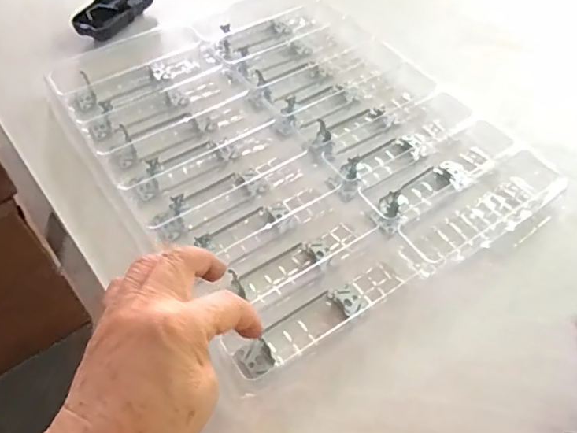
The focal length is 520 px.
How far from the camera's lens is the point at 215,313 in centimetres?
29.8

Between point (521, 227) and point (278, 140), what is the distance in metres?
0.242

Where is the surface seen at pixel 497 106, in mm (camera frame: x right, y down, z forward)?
(229, -121, 566)

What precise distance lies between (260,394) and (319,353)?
0.053 metres

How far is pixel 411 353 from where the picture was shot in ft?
1.288

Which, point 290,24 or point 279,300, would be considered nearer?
point 279,300

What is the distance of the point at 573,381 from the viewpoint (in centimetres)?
37.7

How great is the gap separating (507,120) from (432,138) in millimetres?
90

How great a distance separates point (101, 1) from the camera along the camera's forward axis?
0.649 metres

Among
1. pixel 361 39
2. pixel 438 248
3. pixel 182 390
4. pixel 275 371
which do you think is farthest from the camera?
pixel 361 39

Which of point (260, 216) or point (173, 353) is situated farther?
point (260, 216)

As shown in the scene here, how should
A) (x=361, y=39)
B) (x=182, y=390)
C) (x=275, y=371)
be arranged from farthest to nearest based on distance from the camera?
1. (x=361, y=39)
2. (x=275, y=371)
3. (x=182, y=390)

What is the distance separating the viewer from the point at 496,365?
15.21 inches

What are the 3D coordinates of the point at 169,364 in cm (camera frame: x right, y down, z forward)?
(-6.0, 7.4, 26.7)

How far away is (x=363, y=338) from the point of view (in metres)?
0.401

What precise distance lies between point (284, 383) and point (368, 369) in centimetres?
6.3

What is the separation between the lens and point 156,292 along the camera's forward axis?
0.304m

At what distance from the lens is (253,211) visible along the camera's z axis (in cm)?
47.5

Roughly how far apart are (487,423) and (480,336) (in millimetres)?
65

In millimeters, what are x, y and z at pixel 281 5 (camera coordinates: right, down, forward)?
(-9, -264, 650)

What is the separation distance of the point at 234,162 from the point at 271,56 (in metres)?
0.159

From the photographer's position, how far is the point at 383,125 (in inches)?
21.13
